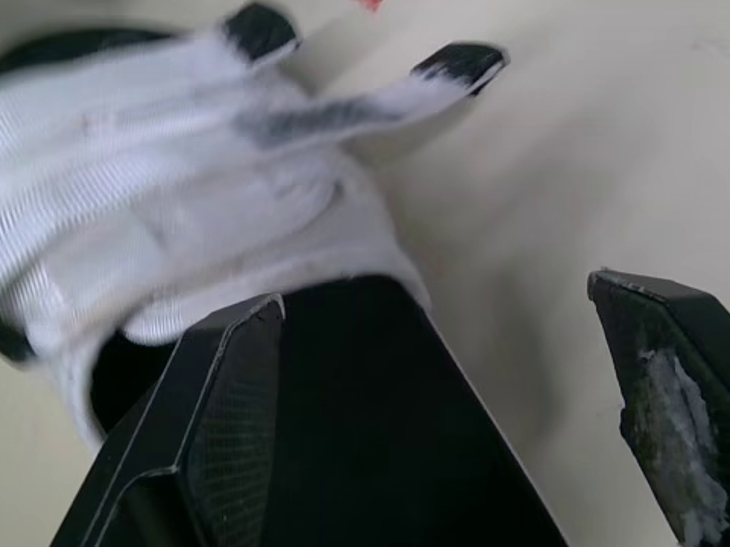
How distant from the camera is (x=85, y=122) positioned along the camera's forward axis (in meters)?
0.139

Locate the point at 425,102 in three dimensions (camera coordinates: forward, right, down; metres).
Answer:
(0.158, 0.016, -0.046)

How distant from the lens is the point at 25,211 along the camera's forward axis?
0.422 feet

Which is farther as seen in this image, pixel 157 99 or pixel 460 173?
pixel 460 173

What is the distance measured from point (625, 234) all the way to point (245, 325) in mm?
139

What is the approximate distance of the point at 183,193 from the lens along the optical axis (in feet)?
0.431

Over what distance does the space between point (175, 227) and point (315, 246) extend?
3.0cm

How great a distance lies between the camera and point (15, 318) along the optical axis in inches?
5.04

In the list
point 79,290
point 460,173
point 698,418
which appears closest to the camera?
point 698,418

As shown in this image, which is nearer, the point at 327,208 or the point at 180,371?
the point at 180,371

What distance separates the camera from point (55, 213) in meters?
0.127

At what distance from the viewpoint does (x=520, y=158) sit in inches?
7.71

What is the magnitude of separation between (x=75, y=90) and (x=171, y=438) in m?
0.113

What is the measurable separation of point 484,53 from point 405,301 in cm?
7.4

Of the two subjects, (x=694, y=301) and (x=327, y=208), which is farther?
(x=327, y=208)

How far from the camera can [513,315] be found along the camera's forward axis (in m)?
0.171

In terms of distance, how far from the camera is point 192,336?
7.9 centimetres

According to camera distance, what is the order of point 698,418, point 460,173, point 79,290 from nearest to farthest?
point 698,418, point 79,290, point 460,173

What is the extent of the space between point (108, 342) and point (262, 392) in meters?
0.055

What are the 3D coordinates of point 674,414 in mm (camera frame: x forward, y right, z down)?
(72, 38, 18)

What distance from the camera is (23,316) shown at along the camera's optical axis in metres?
0.127

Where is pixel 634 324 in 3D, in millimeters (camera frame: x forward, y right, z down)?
(83, 39, 7)

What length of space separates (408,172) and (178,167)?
3.39 inches
